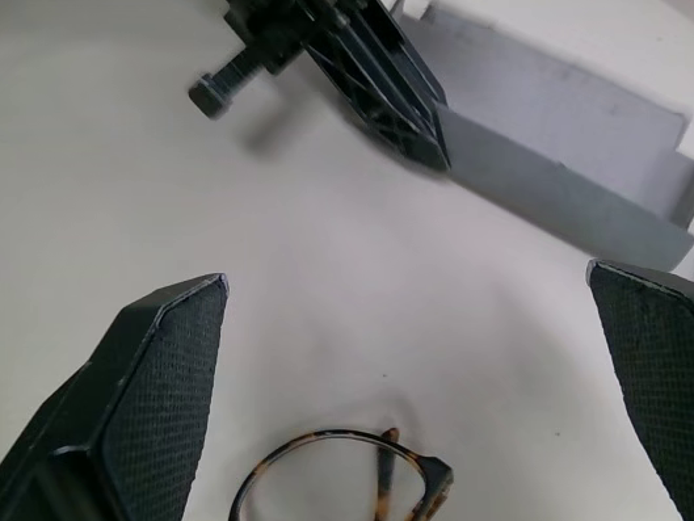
distance from camera to point [423, 114] (centimetres)	21.1
point [600, 189] z distance from camera (centimetres)	20.5
shallower of point [312, 25] and point [682, 511]	point [682, 511]
point [193, 446] depth from viewpoint (centimetres)	8.2
